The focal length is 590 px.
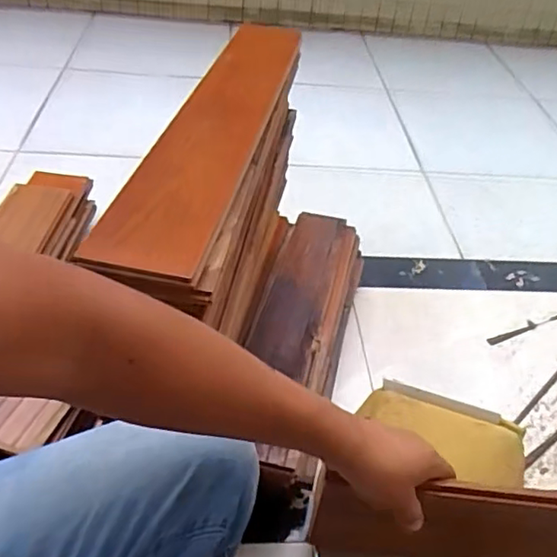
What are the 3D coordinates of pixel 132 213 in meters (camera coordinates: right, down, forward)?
(-0.165, -0.073, 0.667)

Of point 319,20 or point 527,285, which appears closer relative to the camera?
point 527,285

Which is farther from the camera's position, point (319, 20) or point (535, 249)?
point (319, 20)

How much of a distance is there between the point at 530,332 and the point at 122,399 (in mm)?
1063

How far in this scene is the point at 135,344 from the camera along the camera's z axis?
382 mm

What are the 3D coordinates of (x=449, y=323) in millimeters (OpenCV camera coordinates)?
(365, 97, 1263)

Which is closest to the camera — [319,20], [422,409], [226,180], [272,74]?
[226,180]

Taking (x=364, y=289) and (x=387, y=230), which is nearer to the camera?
(x=364, y=289)

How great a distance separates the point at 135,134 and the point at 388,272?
2.760 ft

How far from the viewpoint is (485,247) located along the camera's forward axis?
1.473 meters

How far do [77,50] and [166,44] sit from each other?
1.307 ft

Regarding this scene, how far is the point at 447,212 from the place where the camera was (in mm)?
1585

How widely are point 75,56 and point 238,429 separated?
6.256ft

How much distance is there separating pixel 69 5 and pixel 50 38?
1.544 feet

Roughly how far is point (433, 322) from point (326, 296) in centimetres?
33.1

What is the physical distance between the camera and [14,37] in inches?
80.42

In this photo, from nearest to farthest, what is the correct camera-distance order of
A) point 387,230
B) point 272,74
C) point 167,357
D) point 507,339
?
point 167,357 < point 272,74 < point 507,339 < point 387,230

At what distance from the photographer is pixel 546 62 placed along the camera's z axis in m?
2.280

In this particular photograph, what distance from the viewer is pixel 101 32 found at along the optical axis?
2.169m

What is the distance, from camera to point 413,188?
65.35 inches

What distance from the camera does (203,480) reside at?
51.5 cm

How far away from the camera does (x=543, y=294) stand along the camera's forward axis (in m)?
1.346

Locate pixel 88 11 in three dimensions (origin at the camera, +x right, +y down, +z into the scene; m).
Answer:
(-0.781, -1.097, 2.429)
